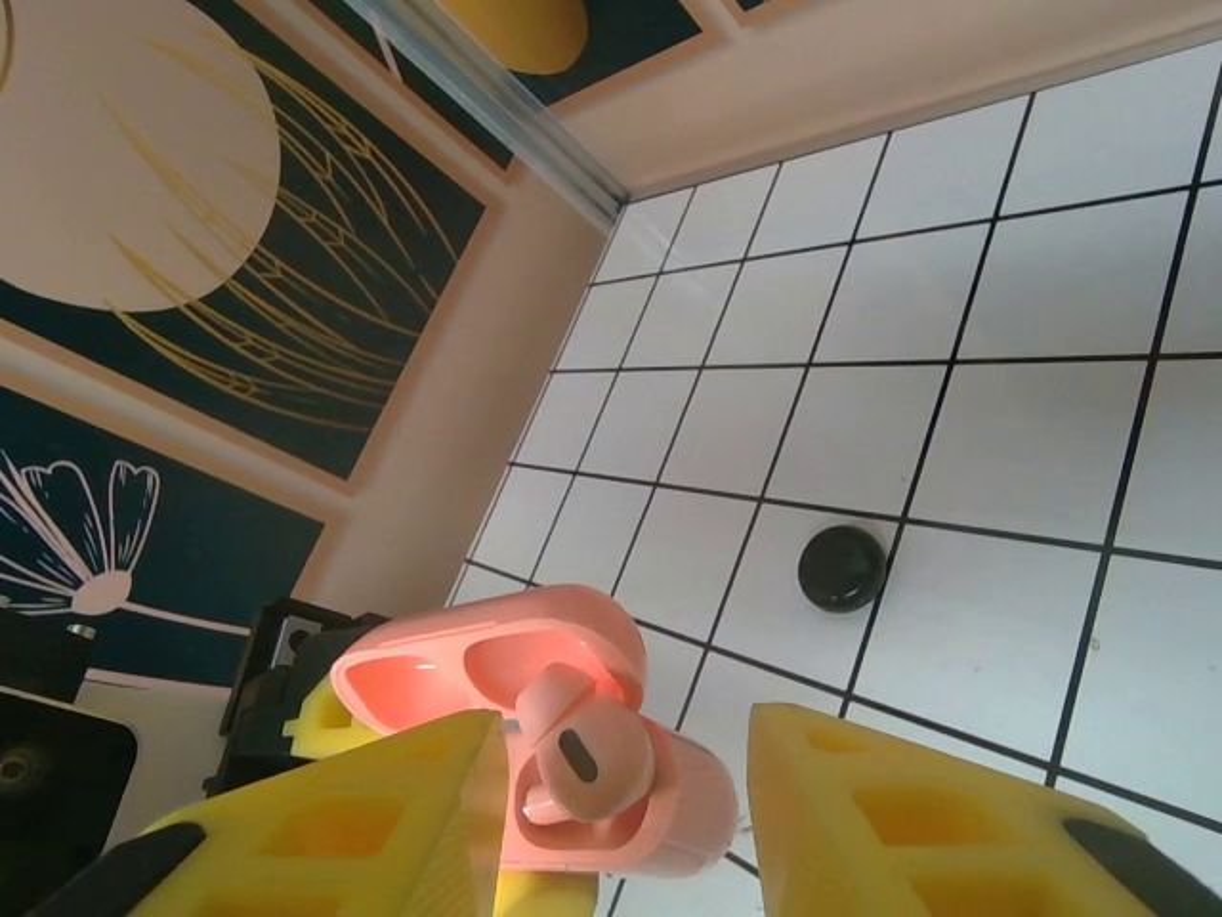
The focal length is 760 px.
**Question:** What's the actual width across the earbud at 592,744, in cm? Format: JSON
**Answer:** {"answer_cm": 1.5}

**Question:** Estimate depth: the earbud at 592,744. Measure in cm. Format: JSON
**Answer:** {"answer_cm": 9.6}

